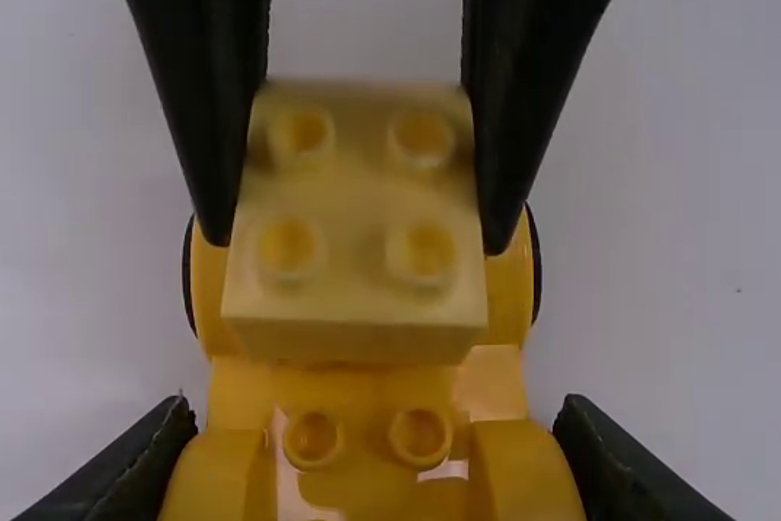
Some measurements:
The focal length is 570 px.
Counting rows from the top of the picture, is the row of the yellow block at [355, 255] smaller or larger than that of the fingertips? smaller
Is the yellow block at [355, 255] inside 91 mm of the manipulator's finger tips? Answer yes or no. yes
